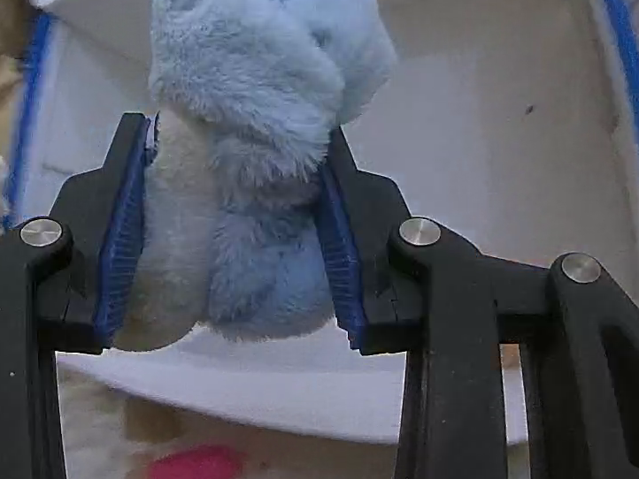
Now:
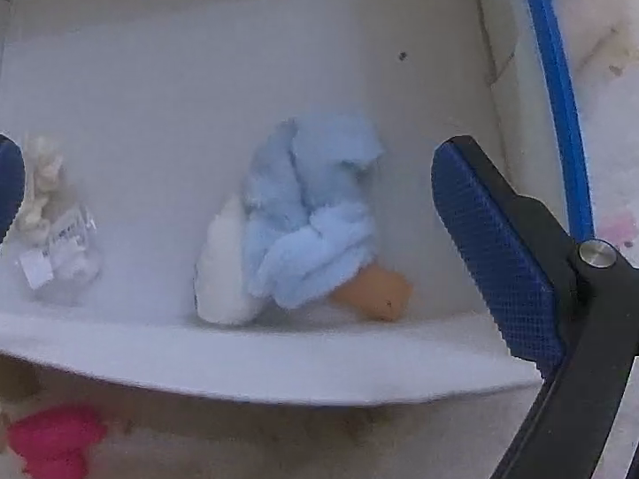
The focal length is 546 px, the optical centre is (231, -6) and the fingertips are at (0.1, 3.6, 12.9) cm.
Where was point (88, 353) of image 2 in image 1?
[225, 401]
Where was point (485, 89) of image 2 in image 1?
[606, 136]
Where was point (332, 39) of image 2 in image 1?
[462, 98]
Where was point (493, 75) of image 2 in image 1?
[613, 121]
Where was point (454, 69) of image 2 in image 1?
[575, 118]
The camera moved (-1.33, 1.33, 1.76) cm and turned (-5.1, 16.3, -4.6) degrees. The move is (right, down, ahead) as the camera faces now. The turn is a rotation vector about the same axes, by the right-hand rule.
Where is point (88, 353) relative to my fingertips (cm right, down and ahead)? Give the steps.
Match in image 1: (225, 401)
Lens distortion: too large to triangulate
Depth by eye ≈ 15.6 cm
Right of the camera ≈ -5.0 cm
Down from the camera ≈ 12.6 cm
From the fingertips = (right, down, depth) - fingertips = (-5.0, 12.6, 15.6) - (0.1, 3.6, 12.9) = (-5.1, 9.0, 2.7) cm
Would the fingertips close on that exact spot? no
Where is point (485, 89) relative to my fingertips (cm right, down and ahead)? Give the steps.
Match in image 1: (606, 136)
Lens distortion: too large to triangulate
Depth by eye ≈ 23.5 cm
Right of the camera ≈ 12.0 cm
Down from the camera ≈ 4.5 cm
From the fingertips = (right, down, depth) - fingertips = (12.0, 4.5, 23.5) - (0.1, 3.6, 12.9) = (11.9, 0.9, 10.6) cm
Would the fingertips close on that exact spot? no
